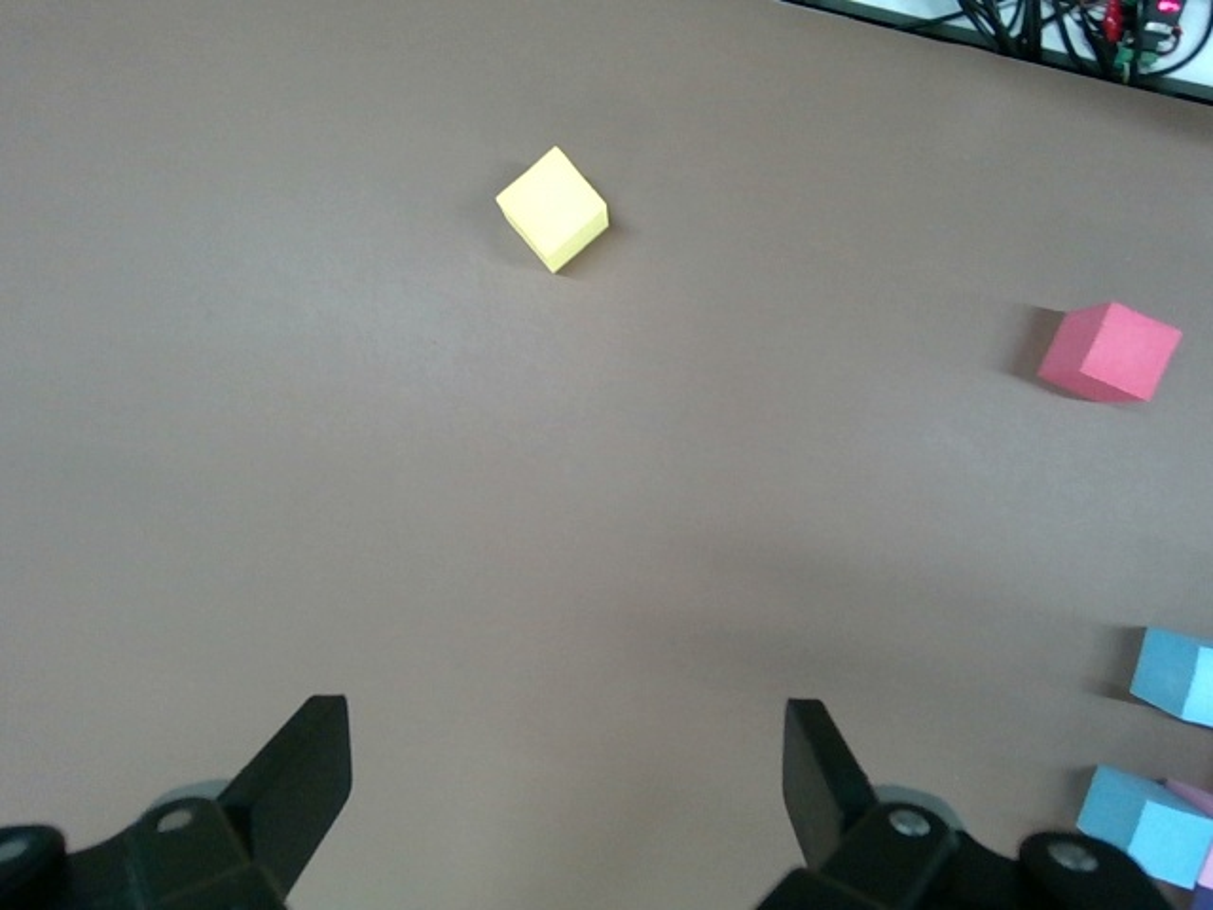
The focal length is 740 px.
In this photo, the way the light blue block at pixel (1172, 677) must go, left or right, to reach the cube at pixel (558, 213) is left.
The direction the pink block at pixel (1109, 351) must move sideways to be horizontally centred in the image is left.
The way the light blue block at pixel (1172, 677) must go, vertically in the frame, to land at the pink block at pixel (1109, 351) is up.
Vertical direction in the photo, the light blue block at pixel (1172, 677) to the cube at pixel (558, 213): up.
